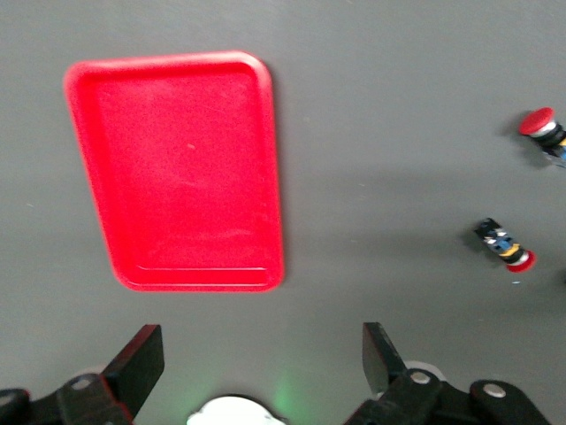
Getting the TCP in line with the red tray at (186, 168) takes 13.2 centimetres to the left and 10.1 centimetres up.
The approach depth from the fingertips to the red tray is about 33.4 centimetres.
